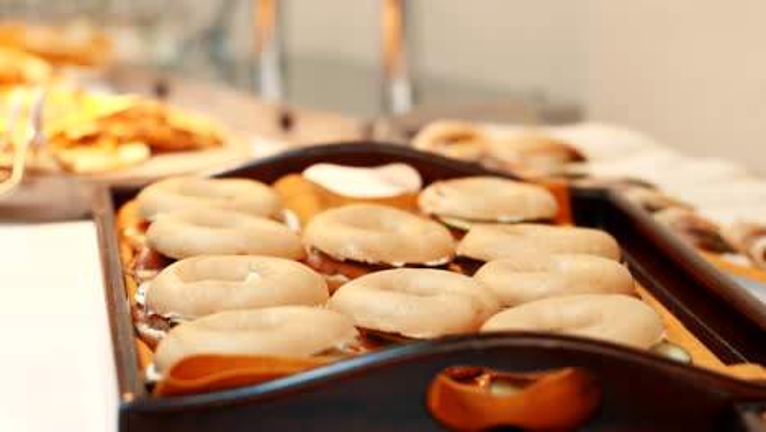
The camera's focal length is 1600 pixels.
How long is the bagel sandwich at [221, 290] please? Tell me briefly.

Estimated 110 millimeters.

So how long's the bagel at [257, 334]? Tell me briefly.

106 millimeters.

